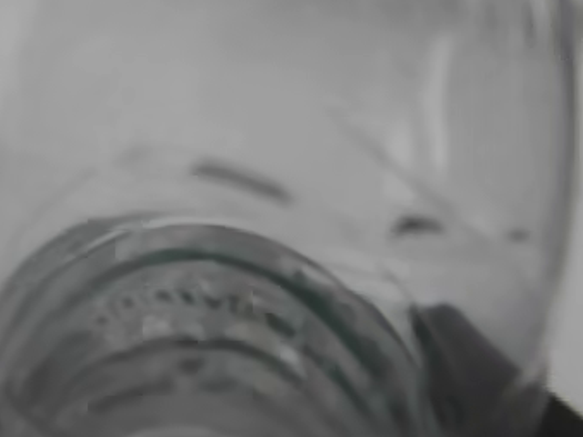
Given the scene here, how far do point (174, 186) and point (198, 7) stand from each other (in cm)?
12.7

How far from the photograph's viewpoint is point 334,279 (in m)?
0.237

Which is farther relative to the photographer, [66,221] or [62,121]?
[62,121]

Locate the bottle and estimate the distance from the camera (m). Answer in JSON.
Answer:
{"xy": [282, 252], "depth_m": 0.238}

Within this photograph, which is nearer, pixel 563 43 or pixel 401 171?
pixel 401 171

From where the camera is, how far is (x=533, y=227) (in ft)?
0.934

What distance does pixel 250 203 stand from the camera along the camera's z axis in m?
0.259

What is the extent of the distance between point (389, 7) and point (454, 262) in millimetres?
172

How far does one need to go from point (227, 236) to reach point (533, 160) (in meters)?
0.135

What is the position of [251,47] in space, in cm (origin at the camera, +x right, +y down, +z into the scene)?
(-1.6, -6.9, 33.7)

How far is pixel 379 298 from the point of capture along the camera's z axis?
9.54 inches

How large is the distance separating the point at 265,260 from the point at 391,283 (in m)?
0.039

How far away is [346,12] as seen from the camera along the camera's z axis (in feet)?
1.250

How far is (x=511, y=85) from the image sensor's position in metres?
0.359

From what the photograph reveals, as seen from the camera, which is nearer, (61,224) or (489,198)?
(61,224)

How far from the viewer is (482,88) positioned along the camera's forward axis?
35.3cm

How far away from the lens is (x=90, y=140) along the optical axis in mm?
265

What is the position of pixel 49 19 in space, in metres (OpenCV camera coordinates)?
(-0.096, -0.078, 0.323)
